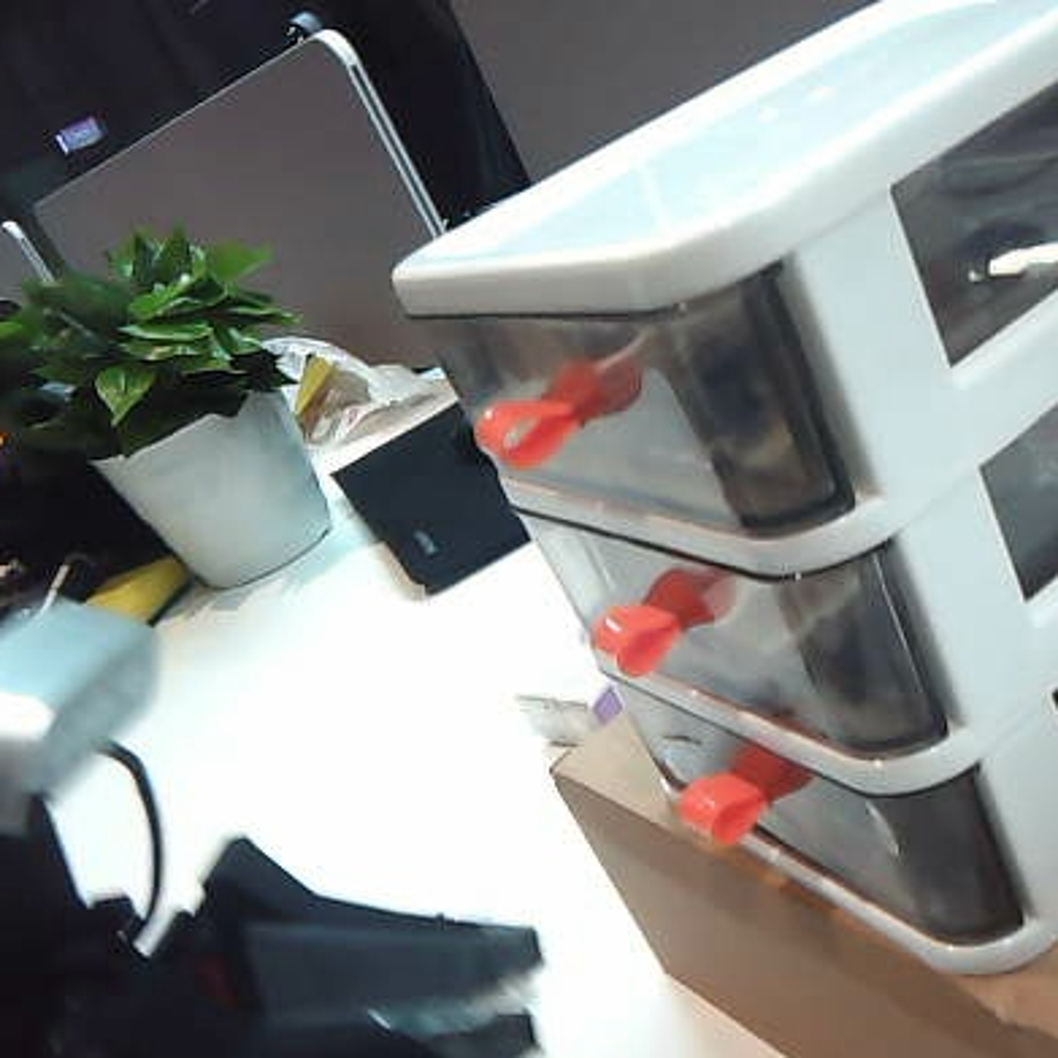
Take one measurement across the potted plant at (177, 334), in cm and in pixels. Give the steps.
True span ≈ 20.3 cm
Endpoints: (106, 481), (220, 247)
Apparent span = √((220 - 106)² + (481 - 247)²) = 260 px
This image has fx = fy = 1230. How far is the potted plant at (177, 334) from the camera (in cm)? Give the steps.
Distance from the camera = focal length × true span / apparent span = 1230 × 20.3 / 260 = 96.0 cm
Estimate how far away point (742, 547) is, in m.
0.213
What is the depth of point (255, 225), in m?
1.464
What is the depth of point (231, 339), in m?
0.920
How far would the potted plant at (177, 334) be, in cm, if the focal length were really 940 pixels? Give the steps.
Distance from the camera = focal length × true span / apparent span = 940 × 20.3 / 260 = 73.4 cm
